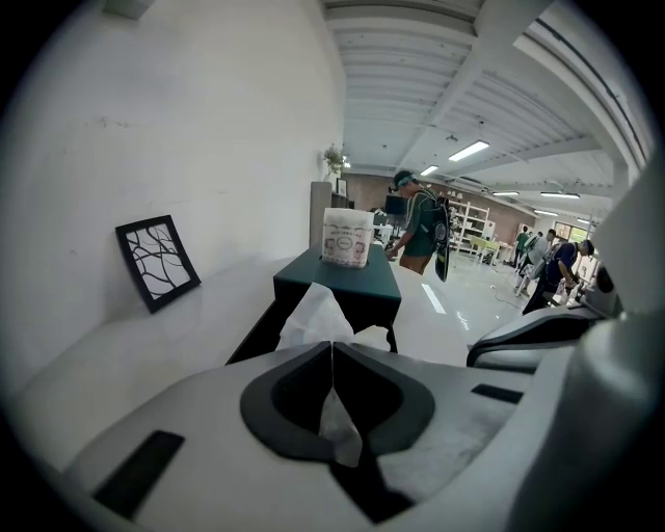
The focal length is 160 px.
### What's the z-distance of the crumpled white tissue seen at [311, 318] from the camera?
about 13 cm

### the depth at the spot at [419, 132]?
about 228 cm

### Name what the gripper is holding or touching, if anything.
A thin white tissue

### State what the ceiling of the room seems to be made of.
The ceiling seems to be made of ribbed metal panels with painted beams.

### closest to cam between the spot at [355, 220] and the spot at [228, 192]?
the spot at [355, 220]

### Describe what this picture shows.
A wide-angle view past a gripper shows a white tabletop with a dark green box, a pack of tissue on top of it and a black-framed decoration by the wall, while several people stand in a large bright room behind.

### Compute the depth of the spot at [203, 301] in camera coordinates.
about 22 cm

